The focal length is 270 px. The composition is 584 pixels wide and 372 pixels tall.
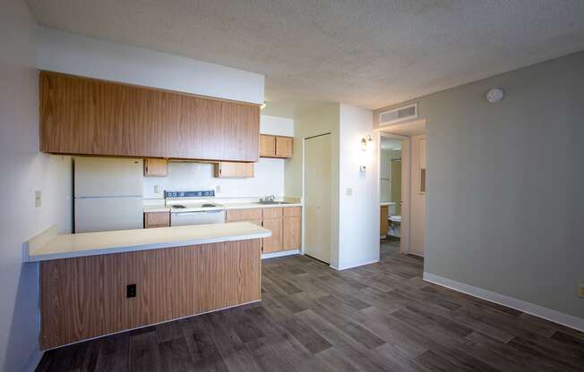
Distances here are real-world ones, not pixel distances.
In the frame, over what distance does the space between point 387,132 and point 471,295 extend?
2.63 meters

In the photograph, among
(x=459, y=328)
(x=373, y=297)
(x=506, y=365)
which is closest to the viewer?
(x=506, y=365)

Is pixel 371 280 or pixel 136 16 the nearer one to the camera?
pixel 136 16

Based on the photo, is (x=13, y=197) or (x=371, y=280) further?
(x=371, y=280)

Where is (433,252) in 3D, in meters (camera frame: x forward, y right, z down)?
(3.52, 1.87, 0.88)

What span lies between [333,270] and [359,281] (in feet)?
1.68

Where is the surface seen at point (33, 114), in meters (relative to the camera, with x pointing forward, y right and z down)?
(1.98, -1.93, -0.53)

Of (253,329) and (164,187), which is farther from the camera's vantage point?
(164,187)

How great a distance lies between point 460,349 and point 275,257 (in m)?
3.02

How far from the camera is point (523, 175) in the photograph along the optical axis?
271 centimetres

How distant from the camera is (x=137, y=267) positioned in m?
2.29

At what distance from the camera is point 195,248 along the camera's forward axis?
2523 millimetres

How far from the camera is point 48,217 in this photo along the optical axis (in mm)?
2330

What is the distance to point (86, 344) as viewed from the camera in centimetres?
211

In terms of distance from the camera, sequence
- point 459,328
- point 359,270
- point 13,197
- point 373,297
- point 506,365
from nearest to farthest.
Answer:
1. point 13,197
2. point 506,365
3. point 459,328
4. point 373,297
5. point 359,270

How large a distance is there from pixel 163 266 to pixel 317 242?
2.65 m

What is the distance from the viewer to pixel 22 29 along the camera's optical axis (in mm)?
1775

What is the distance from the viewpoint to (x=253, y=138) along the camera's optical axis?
10.0 feet

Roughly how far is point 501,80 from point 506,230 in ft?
5.27

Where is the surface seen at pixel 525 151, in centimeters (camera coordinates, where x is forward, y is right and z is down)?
(270, 237, -35)

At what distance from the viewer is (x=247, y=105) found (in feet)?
9.86

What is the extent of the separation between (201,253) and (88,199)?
6.06 ft

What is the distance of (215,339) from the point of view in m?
2.22
